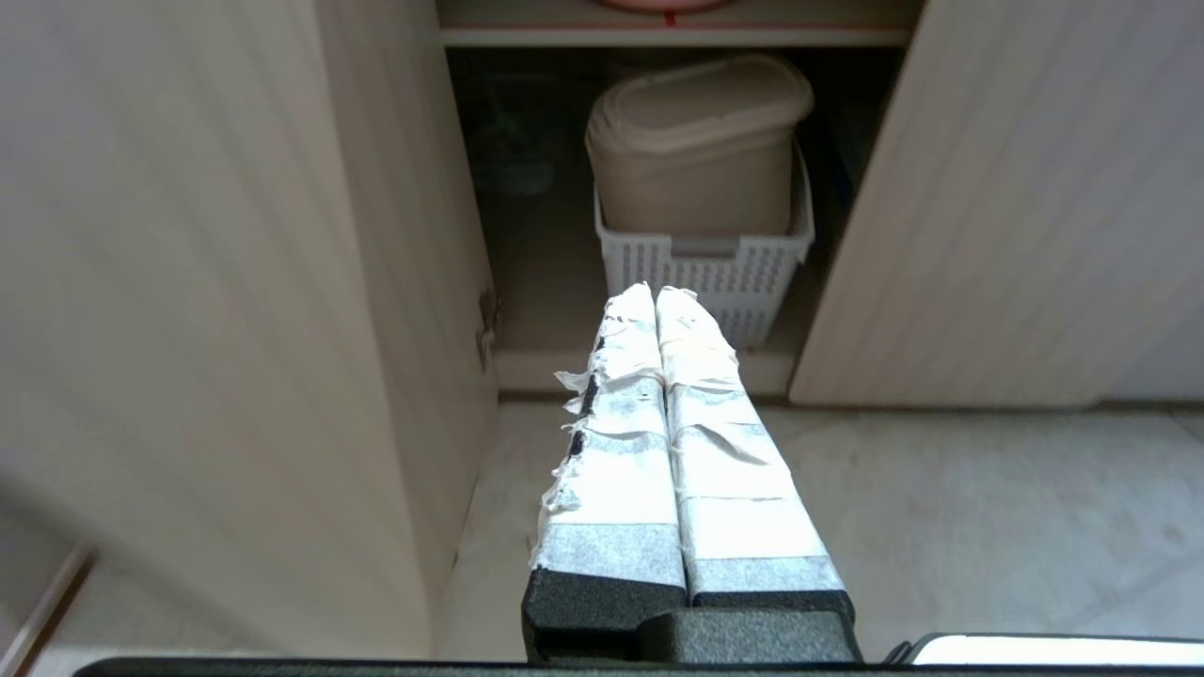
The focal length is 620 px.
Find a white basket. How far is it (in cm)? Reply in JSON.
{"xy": [737, 269], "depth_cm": 74.5}
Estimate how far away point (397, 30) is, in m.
0.473
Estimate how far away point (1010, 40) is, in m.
0.454
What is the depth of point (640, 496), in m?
0.076
